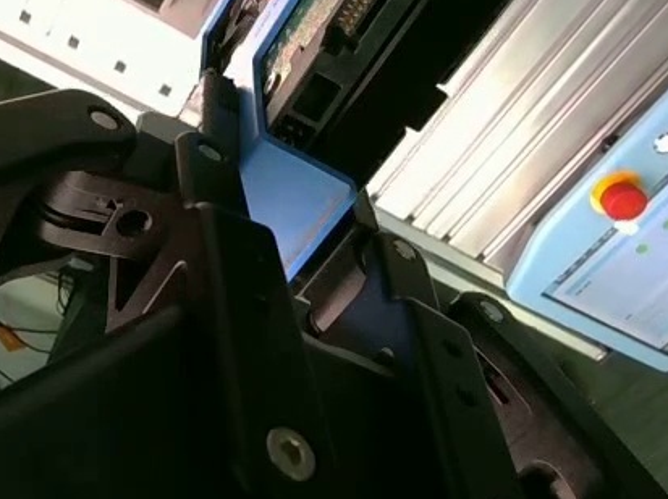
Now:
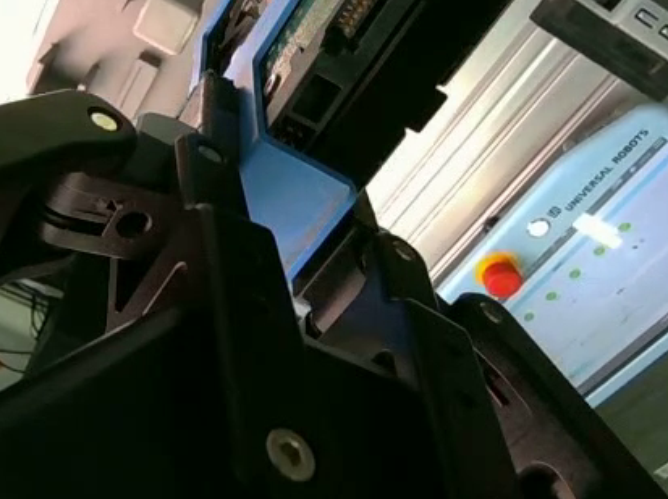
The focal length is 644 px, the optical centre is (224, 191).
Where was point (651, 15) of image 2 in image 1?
out of view
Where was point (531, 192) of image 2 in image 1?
[658, 104]
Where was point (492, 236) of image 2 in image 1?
[612, 155]
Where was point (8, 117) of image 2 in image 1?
on the gripper
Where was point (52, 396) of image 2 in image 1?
on the gripper
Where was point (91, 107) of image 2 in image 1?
on the gripper
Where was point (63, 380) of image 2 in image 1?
on the gripper
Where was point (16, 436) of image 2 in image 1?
on the gripper
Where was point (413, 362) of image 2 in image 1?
on the gripper
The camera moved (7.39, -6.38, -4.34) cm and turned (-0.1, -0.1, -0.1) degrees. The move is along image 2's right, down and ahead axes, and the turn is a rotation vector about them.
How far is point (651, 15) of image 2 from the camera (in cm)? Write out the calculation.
Same point in image 1: out of view, so can't triangulate
Estimated depth ≈ 28.9 cm
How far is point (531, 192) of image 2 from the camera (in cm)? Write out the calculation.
Same point in image 1: (658, 104)
Lens distortion: too large to triangulate
Estimated depth ≈ 48.9 cm
